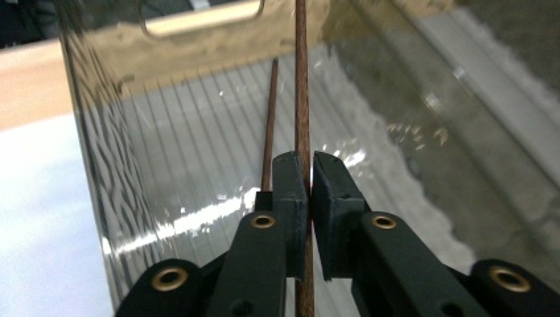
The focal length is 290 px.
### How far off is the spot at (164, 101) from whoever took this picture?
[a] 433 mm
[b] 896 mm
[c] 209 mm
[c] 209 mm

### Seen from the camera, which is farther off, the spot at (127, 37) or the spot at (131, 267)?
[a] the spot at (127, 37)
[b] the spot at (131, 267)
[a] the spot at (127, 37)

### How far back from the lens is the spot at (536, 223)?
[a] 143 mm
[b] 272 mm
[a] 143 mm

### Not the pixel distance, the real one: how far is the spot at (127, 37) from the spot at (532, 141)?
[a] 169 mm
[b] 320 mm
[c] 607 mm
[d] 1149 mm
[b] 320 mm

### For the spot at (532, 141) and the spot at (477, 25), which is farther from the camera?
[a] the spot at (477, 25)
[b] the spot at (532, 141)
[a] the spot at (477, 25)

